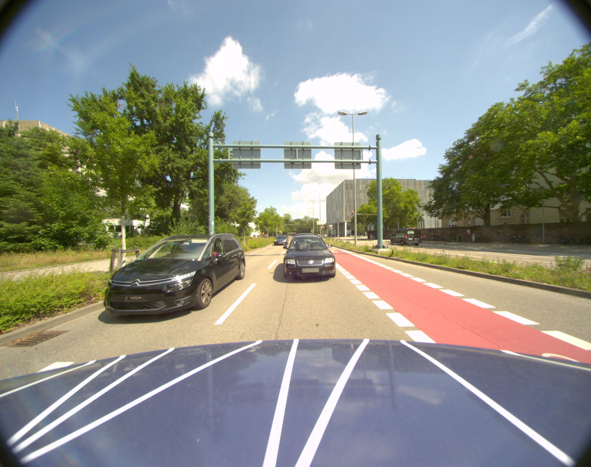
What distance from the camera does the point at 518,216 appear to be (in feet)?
130

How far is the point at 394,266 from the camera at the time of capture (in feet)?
30.9

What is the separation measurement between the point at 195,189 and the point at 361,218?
4129 centimetres

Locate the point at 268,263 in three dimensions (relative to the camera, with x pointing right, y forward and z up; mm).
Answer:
(-1708, 12329, -1608)

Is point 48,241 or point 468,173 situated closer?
point 48,241

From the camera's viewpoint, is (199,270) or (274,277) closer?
(199,270)

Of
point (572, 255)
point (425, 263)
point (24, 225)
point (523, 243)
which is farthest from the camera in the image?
point (523, 243)

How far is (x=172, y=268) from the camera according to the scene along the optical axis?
4.40m

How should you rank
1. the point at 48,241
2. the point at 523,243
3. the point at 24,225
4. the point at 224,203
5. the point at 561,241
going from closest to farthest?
the point at 24,225
the point at 48,241
the point at 561,241
the point at 523,243
the point at 224,203

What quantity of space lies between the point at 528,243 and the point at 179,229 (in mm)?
37857

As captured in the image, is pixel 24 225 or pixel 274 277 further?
pixel 24 225

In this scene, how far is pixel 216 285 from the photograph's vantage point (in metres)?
5.20

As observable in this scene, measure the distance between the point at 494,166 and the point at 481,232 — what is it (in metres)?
10.5

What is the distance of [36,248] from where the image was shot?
11680 millimetres

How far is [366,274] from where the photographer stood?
789 cm

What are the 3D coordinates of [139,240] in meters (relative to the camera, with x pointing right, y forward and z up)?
(-12.78, 16.85, -0.41)

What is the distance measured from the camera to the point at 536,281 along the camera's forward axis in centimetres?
552

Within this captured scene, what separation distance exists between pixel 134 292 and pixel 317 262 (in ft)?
14.3

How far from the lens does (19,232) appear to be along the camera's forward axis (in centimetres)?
1140

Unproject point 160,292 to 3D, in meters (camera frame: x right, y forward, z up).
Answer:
(-2.42, 3.69, -1.00)

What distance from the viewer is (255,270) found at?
9.87 metres

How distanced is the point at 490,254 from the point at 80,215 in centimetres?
2926

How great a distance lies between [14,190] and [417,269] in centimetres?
2145
